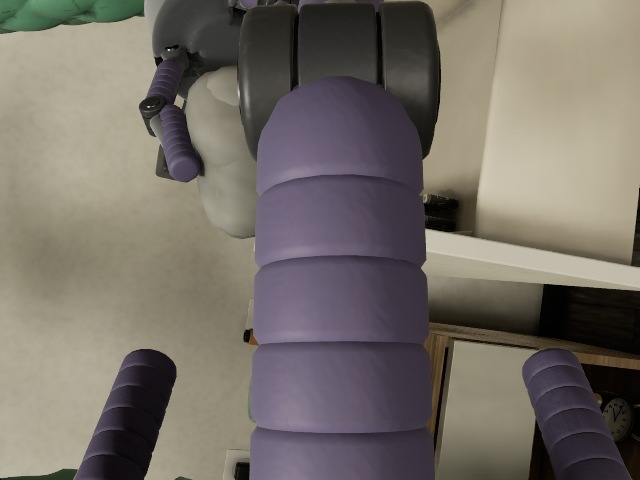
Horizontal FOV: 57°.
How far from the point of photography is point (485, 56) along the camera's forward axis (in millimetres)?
803

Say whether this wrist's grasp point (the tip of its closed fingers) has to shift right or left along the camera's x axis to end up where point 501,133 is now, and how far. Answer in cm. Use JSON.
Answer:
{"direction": "right", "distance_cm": 14.4}

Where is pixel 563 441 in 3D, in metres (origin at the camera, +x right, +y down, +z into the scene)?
(0.051, 0.042, 0.124)

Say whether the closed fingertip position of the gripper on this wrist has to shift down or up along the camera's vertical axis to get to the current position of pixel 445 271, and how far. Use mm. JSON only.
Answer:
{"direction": "down", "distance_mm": 30}

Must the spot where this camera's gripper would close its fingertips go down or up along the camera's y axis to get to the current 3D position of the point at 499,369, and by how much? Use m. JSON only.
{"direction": "down", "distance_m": 0.204}

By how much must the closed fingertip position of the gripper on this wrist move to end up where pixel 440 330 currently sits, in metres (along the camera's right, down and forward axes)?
(0.218, 0.160, 0.961)

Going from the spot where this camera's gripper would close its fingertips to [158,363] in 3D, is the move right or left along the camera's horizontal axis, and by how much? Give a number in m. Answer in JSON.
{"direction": "left", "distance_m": 0.045}

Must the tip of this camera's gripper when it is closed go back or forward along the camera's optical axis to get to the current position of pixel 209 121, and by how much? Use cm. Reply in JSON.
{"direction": "forward", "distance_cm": 11.1}

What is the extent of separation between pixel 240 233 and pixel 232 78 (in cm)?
7.4

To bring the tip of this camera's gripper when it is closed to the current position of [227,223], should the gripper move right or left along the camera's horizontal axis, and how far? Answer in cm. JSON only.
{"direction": "left", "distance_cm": 5.0}

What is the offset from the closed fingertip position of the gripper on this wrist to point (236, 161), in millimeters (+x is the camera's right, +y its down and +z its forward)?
(-41, -41, 120)

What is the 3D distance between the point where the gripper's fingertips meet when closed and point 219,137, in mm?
131

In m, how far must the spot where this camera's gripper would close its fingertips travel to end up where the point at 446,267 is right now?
0.498

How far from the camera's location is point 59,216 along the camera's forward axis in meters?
1.154

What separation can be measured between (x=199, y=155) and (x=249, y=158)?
0.082 feet

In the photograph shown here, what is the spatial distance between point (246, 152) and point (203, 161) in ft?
0.077

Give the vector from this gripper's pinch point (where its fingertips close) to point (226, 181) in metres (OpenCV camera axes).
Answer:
(-0.047, -0.034, 0.128)

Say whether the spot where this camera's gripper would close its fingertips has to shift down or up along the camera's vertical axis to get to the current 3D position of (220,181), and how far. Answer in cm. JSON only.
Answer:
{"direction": "up", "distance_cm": 3.4}

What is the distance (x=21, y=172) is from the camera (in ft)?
3.725

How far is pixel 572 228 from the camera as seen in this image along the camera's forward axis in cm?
50.7
